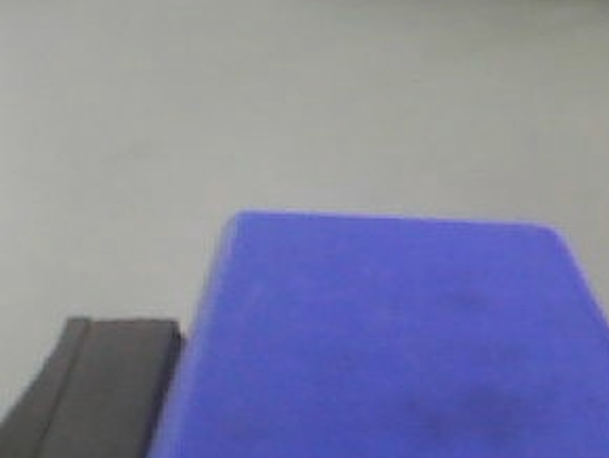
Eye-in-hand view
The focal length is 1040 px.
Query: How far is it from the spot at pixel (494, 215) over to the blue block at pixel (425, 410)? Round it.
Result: roughly 165 cm
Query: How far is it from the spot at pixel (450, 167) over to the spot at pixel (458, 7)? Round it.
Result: roughly 65 cm
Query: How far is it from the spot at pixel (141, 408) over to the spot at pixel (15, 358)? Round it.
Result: roughly 145 cm
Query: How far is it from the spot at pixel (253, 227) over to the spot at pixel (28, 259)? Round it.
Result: roughly 160 cm
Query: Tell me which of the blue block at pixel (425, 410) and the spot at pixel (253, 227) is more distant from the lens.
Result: The farther one is the spot at pixel (253, 227).
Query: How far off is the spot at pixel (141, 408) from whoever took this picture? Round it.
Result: It's 10 cm away.
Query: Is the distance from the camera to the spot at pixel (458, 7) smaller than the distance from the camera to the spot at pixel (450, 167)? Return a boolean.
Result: False
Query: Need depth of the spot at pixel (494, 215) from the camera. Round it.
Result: Estimated at 171 cm.
